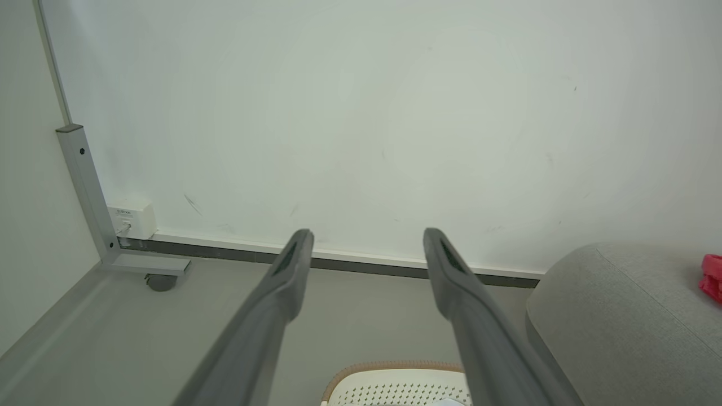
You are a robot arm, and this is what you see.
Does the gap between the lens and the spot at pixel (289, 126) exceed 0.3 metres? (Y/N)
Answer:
Y.
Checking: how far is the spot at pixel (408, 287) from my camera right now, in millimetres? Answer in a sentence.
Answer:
The spot at pixel (408, 287) appears at a camera distance of 826 millimetres.
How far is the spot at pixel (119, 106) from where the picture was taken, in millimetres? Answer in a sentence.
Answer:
The spot at pixel (119, 106) appears at a camera distance of 577 millimetres.
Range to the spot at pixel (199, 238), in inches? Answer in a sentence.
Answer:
Along the camera's viewing axis, the spot at pixel (199, 238) is 29.4 inches out.
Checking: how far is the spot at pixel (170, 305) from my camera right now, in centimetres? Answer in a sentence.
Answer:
The camera is separated from the spot at pixel (170, 305) by 63.0 centimetres.
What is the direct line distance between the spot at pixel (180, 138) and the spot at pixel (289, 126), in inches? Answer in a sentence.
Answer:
The straight-line distance between the spot at pixel (180, 138) and the spot at pixel (289, 126) is 10.0 inches.
